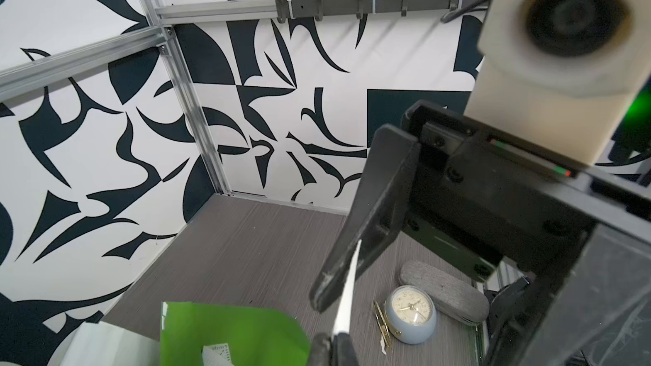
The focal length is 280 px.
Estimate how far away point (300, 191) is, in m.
0.842
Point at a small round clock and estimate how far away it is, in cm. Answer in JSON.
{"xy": [411, 313], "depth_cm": 47.2}
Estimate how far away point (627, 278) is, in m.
0.084
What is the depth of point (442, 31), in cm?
50.0
